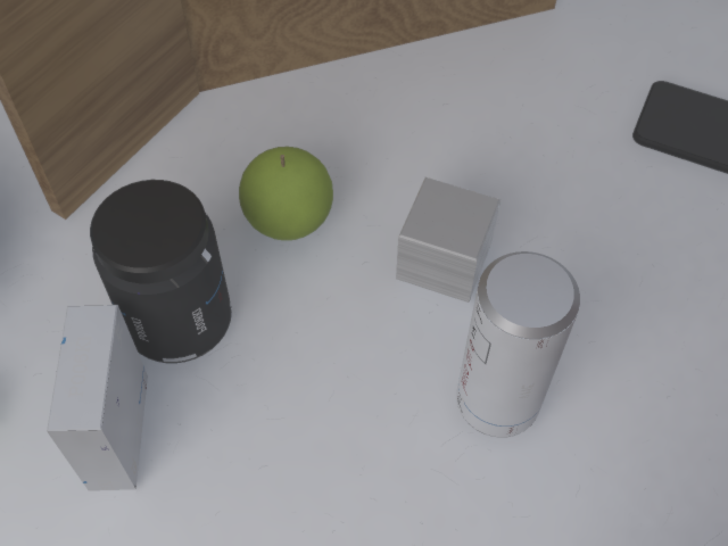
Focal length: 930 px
Question: So how far away from us is the block at (446, 239) in this picture?
Answer: 60 cm

Question: How far is the can at (515, 341) from me, looking through this camera?
Answer: 47 cm

Question: Going by depth from the camera, is the box at (99, 398) the nearer one relative to point (122, 132)?
Answer: yep

Question: Is point (251, 31) nearer the camera than the jar at (162, 269), or is it the reverse?
Answer: the jar at (162, 269)

